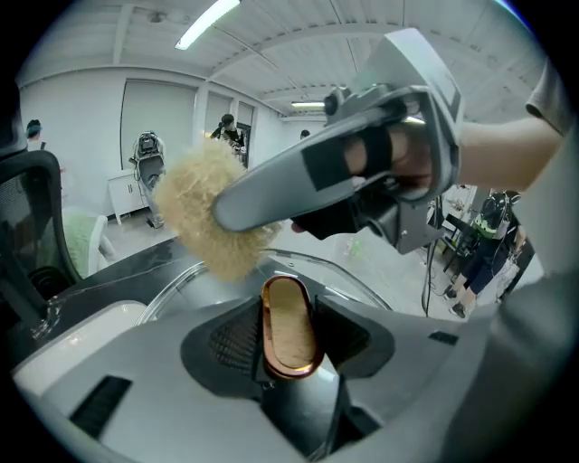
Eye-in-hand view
Is the knob @ x=287, y=327 more distant from the camera than 3 cm? Answer yes or no.
=> yes
Is the surface at x=197, y=179 more distant from the camera than 20 cm? Answer yes or no.
=> no
Is the surface at x=331, y=270 more distant from the camera than 9 cm? Answer yes or no.
=> yes
Is the surface at x=258, y=158 more distant from the camera than 800 cm? Answer yes or no.
=> no
Is the surface at x=359, y=164 more distant from the camera than 4 cm? Answer yes or no.
=> yes
Is the surface at x=360, y=278 more distant from the camera than 60 cm? Answer yes or no.
=> yes
Between the surface at x=251, y=164 and the surface at x=193, y=290, which is nearer the lens? Tell me briefly.
=> The surface at x=193, y=290, it seems.
